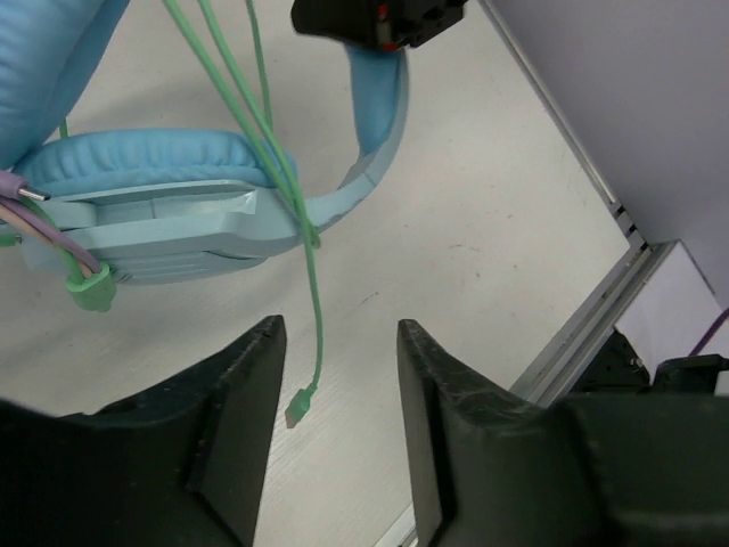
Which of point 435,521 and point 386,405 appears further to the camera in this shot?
point 386,405

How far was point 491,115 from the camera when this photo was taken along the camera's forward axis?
49.5 centimetres

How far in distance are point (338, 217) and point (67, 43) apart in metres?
0.116

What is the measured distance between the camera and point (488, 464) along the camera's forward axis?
0.050m

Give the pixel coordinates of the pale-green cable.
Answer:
(285, 160)

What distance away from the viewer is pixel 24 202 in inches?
5.32

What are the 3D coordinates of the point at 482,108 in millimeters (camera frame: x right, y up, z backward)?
(140, 186, -491)

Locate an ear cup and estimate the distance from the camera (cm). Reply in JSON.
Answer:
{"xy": [171, 162], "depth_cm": 15.4}

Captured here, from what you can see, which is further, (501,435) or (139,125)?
(139,125)

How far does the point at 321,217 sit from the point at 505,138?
0.373 meters

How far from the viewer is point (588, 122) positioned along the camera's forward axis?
57.2cm

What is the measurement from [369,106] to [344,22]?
0.150ft

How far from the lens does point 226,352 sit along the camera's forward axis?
110 millimetres

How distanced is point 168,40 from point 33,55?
0.890ft

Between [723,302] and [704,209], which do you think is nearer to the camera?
[704,209]

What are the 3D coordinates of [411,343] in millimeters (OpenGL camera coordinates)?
(15, -17, -118)

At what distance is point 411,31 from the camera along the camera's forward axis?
0.201 m

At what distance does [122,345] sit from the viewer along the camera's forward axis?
0.301 m

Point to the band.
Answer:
[376,125]

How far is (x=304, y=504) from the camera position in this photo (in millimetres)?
331
